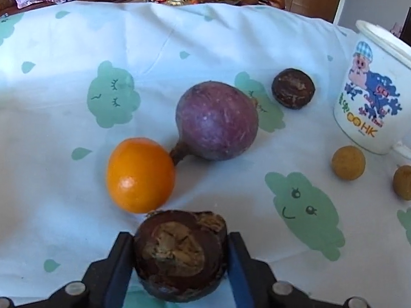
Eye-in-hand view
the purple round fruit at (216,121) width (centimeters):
5
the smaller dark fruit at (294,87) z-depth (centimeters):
20
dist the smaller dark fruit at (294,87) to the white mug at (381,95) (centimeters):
8
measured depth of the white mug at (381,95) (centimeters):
15
